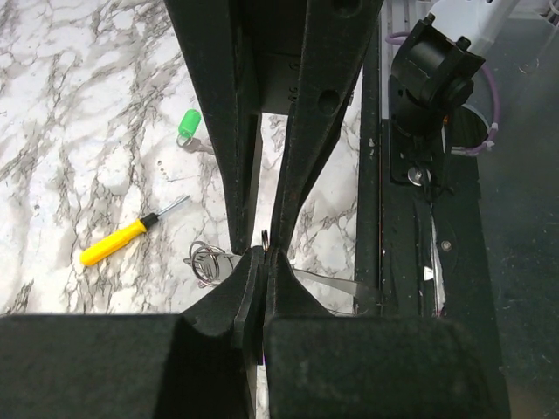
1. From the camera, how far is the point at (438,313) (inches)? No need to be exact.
15 in
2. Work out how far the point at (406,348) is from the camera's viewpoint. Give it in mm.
31 mm
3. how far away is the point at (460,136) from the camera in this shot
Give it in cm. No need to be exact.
48 cm
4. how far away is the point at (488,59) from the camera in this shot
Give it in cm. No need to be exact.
55 cm
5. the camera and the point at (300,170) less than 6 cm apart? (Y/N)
N
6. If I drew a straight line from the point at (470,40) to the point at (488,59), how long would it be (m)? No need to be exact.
0.27 m
